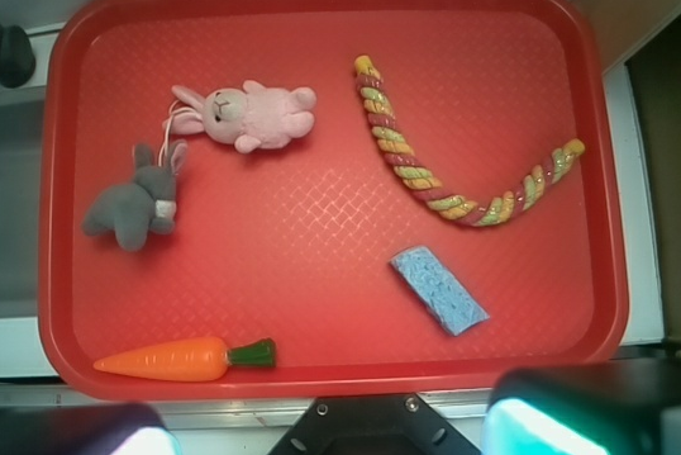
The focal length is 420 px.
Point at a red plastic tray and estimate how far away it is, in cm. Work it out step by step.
Position in the image: (333, 10)
Edge pixels: (41, 196), (614, 177)
Size in the image = sqrt((614 - 41)**2 + (196 - 177)**2) = 573 px
Actual size ~ 42.4 cm
Distance = focal length * actual size / size in the image = 420 * 42.4 / 573 = 31.1 cm
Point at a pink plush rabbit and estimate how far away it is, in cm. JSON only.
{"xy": [247, 112], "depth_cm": 28.0}
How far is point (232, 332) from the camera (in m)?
0.30
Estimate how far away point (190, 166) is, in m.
0.31
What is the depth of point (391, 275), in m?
0.31
